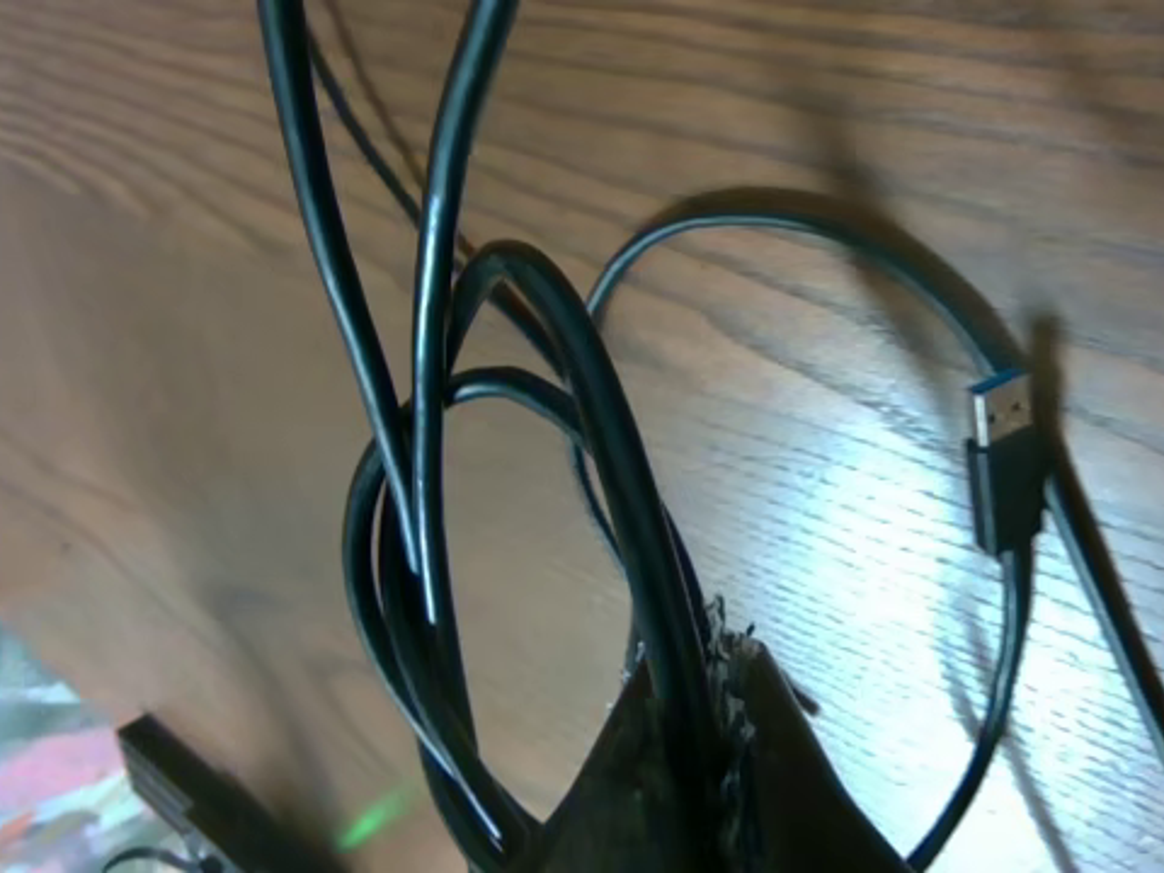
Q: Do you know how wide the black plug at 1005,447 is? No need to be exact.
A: Roughly 18mm
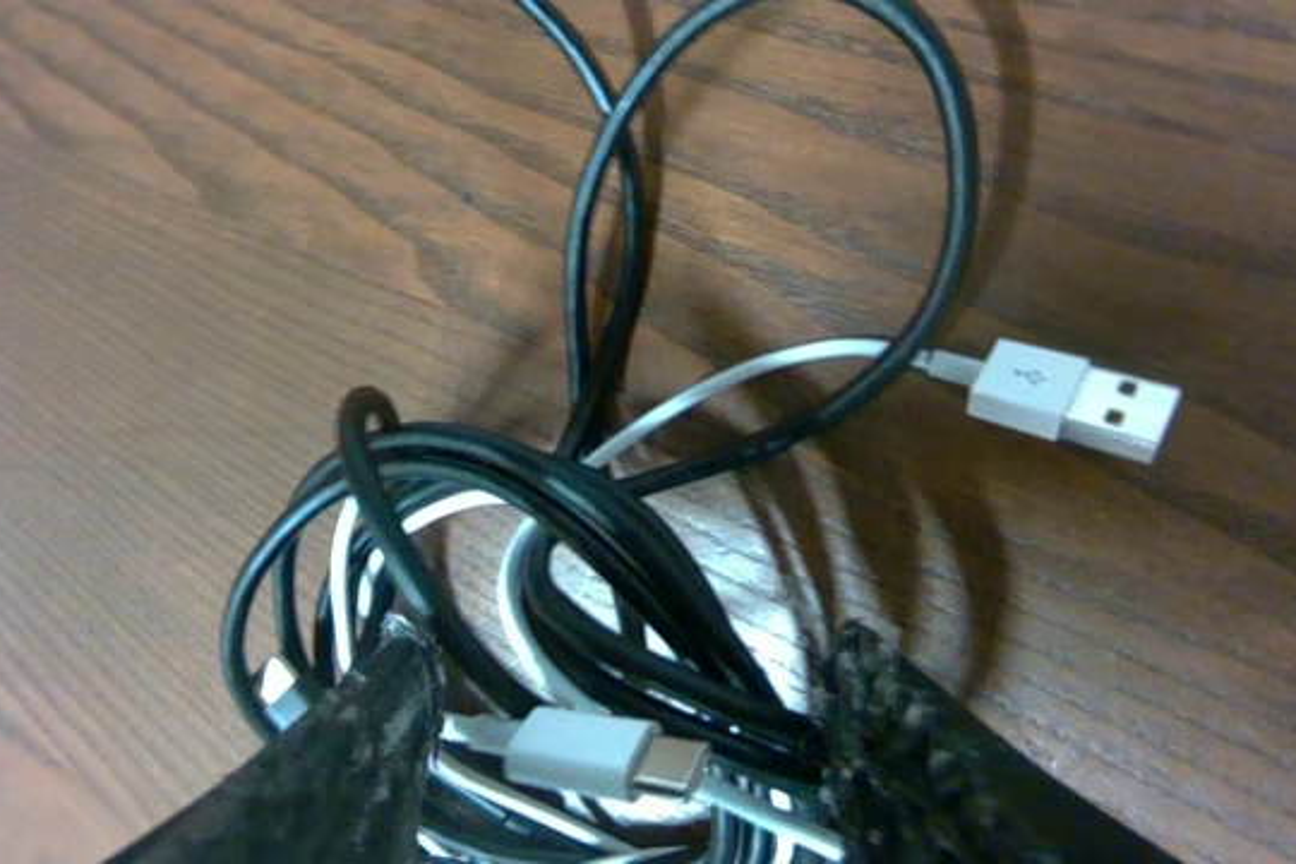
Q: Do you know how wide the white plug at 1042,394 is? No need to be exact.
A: Roughly 13mm
